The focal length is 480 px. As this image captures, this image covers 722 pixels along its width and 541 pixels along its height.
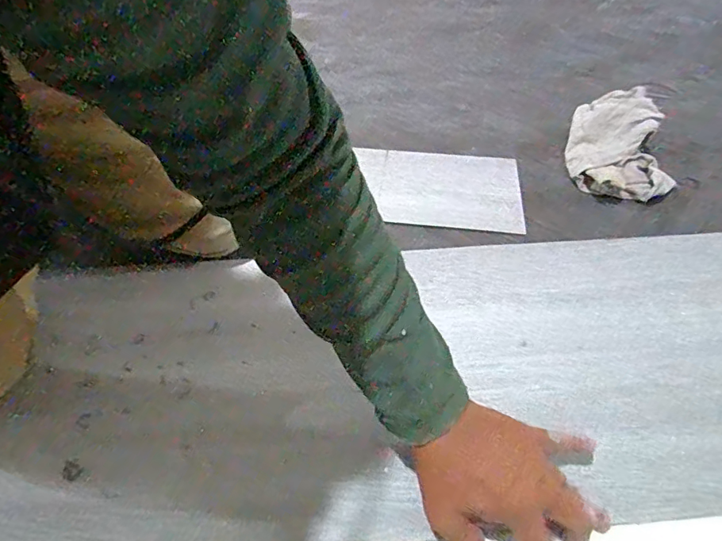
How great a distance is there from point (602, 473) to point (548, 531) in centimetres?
9.4

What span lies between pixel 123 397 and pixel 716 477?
0.51 m

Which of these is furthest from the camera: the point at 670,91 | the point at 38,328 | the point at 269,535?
the point at 670,91

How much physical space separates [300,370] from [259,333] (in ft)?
0.20

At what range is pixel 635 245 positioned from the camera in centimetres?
56.8

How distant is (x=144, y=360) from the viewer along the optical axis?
46.0 cm

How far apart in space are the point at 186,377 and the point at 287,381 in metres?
0.09

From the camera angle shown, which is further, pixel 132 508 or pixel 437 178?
pixel 437 178

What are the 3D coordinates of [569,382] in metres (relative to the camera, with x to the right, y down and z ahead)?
(0.196, 0.106, 0.454)

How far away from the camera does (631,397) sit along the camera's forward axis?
0.44 metres

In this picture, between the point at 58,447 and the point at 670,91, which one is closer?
the point at 58,447

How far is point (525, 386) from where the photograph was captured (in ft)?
1.48

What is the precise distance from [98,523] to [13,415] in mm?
127

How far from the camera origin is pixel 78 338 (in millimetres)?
457

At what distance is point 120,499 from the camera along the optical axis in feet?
1.25

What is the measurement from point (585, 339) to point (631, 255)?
14.2 cm

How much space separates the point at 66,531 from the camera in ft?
1.21

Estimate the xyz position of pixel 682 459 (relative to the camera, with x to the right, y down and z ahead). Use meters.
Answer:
(0.269, 0.158, 0.404)

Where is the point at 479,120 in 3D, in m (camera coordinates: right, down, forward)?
(0.182, -0.229, 0.740)

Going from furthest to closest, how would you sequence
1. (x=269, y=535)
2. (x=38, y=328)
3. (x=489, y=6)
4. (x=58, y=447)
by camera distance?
(x=489, y=6) → (x=38, y=328) → (x=58, y=447) → (x=269, y=535)

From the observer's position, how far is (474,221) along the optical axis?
23.25 inches

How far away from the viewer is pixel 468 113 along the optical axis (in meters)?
0.76

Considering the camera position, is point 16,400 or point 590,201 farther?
point 590,201
